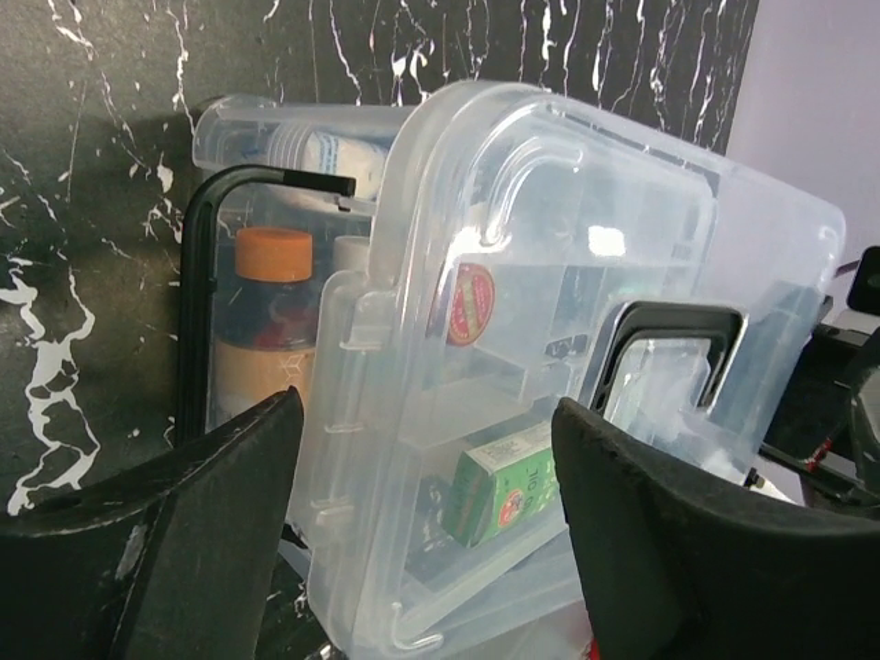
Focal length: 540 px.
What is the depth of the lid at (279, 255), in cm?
19.9
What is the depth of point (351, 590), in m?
0.15
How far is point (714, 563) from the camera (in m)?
0.06
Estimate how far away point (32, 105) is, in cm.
16.1
